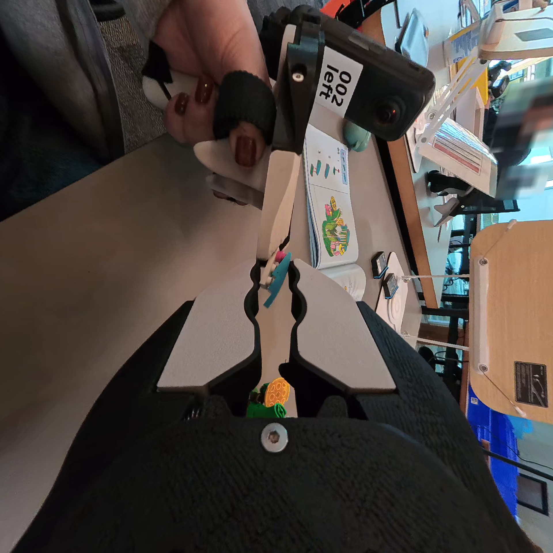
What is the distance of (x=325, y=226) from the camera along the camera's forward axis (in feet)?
1.072

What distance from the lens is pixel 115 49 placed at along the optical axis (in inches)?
29.47

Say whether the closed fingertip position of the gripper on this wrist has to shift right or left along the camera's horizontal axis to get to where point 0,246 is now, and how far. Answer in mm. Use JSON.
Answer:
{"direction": "left", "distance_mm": 141}

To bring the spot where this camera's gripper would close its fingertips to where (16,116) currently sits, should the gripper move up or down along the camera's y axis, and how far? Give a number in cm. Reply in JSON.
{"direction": "up", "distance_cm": 13.4}

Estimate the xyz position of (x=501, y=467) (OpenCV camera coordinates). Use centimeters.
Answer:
(128.6, 109.0, 132.7)

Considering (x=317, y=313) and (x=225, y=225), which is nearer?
(x=317, y=313)

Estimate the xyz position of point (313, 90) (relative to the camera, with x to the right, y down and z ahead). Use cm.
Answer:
(1.9, -9.6, 11.9)

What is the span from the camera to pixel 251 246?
0.792 feet

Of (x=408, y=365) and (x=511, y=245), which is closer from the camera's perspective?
(x=408, y=365)

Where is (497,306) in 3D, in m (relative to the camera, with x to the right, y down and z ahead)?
(0.401, 0.055, 0.421)

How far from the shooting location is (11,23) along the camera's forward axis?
0.159 metres

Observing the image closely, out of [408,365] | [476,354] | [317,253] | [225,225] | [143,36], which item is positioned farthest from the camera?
[476,354]

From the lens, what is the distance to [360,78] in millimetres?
161

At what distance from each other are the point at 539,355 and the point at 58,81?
72.7cm

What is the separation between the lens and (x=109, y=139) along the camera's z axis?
28.1 centimetres

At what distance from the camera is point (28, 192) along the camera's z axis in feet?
0.699

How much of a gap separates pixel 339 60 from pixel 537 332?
0.526 metres

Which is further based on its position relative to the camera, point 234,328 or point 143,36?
point 143,36

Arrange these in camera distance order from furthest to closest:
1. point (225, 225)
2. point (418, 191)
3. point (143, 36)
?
point (418, 191), point (225, 225), point (143, 36)

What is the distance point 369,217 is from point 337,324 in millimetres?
435

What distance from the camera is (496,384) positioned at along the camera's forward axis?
0.413 meters

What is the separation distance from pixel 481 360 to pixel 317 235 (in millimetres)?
378

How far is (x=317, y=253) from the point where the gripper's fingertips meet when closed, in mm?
186

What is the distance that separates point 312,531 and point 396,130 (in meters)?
0.224

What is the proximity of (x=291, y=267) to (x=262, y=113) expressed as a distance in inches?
3.02

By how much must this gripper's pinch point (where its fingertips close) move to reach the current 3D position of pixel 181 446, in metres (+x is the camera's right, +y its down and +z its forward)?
(-0.019, 0.044, -0.096)

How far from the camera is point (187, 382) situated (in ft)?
0.212
